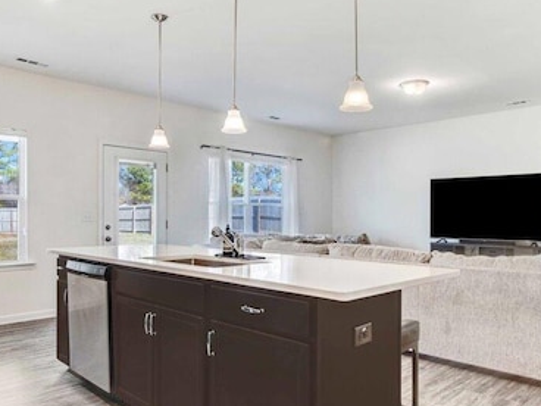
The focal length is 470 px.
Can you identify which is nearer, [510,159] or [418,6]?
[418,6]

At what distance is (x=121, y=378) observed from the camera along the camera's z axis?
112 inches

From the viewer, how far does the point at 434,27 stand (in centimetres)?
389

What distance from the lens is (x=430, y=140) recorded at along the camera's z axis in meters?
7.77

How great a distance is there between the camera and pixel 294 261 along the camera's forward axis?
9.29 feet

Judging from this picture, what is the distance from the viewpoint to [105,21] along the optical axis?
3.85 metres

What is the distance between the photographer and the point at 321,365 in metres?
1.73

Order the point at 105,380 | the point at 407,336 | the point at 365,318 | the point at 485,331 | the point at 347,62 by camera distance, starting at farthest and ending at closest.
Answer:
the point at 347,62, the point at 485,331, the point at 105,380, the point at 407,336, the point at 365,318

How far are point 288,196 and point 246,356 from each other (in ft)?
20.8

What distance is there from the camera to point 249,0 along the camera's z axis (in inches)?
136

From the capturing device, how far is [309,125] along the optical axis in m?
8.12

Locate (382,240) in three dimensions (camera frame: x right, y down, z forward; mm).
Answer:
(2006, 678, 8315)

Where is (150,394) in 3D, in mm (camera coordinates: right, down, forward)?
(-670, 1077, 2581)

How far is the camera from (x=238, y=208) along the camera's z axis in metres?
7.62

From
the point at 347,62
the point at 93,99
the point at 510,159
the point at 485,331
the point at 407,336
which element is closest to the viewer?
the point at 407,336

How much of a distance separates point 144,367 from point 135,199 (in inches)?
153

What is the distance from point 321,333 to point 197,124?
5.60 metres

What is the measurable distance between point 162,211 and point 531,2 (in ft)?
15.7

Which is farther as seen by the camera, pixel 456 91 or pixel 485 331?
pixel 456 91

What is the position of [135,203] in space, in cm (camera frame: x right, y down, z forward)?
(-178, 2, 622)

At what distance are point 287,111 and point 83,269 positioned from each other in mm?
4495

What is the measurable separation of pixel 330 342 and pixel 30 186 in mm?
4600

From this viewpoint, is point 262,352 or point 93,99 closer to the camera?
point 262,352
